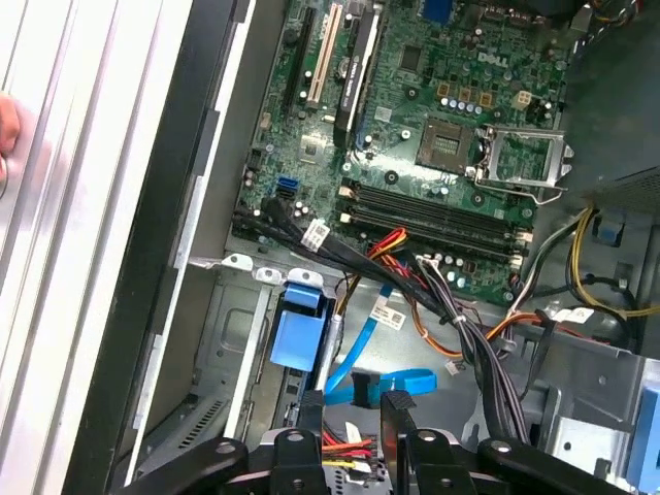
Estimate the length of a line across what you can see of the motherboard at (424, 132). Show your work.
True size: about 25.2 cm
Endpoints: (267, 89), (566, 172)
Size in the image = sqrt((566 - 267)^2 + (172 - 89)^2) = 310 px
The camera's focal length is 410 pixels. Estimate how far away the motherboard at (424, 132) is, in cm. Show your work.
Depth = focal length * true size / size in the image = 410 * 25.2 / 310 = 33.3 cm
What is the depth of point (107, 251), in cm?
36.2
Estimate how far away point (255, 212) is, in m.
0.33
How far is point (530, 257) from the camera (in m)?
0.35
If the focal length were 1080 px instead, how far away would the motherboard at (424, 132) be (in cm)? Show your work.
Depth = focal length * true size / size in the image = 1080 * 25.2 / 310 = 87.8 cm
